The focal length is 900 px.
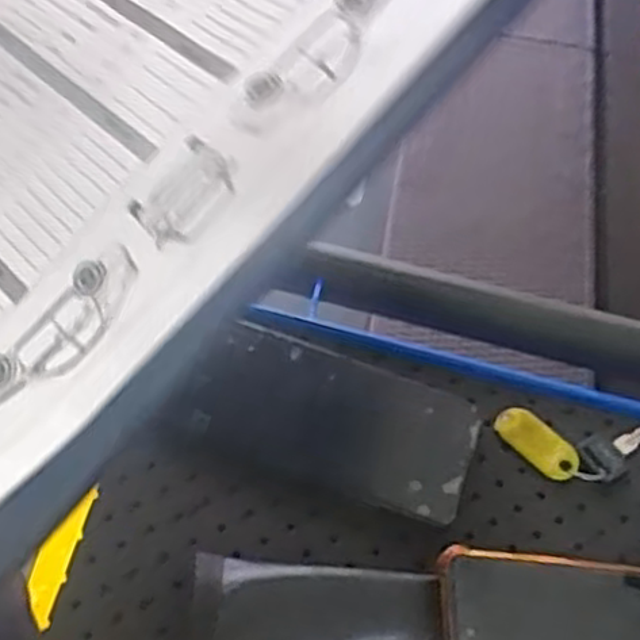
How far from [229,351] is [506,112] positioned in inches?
40.89

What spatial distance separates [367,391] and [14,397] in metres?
0.273

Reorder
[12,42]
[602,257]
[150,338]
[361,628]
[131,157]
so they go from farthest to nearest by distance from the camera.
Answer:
1. [602,257]
2. [361,628]
3. [12,42]
4. [131,157]
5. [150,338]

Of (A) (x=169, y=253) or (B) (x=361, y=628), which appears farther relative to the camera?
(B) (x=361, y=628)

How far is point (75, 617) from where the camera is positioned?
0.410 metres

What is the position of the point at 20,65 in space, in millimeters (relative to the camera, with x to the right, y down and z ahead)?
(-104, -88, 302)

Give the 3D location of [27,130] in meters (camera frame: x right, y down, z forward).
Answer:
(-0.097, -0.062, 0.288)

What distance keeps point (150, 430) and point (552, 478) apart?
0.702 ft

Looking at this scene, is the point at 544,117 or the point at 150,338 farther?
the point at 544,117

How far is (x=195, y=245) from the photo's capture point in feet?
0.820

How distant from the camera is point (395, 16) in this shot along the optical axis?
25.7 centimetres

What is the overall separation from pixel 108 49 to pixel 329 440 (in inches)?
9.73

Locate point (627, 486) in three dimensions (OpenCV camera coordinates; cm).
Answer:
(16.0, 8.8, 49.3)

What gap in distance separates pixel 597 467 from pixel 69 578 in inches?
10.95

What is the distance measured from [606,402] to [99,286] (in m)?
0.348

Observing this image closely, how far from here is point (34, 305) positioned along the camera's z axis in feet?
0.846

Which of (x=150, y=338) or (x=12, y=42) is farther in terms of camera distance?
(x=12, y=42)

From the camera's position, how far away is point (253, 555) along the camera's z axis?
0.435 m

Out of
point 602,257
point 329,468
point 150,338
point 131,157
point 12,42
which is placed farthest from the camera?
point 602,257

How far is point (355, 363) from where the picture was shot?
1.659 ft

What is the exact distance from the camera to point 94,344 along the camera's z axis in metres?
0.246

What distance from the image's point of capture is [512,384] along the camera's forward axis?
1.704ft

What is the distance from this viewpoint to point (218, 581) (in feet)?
1.334
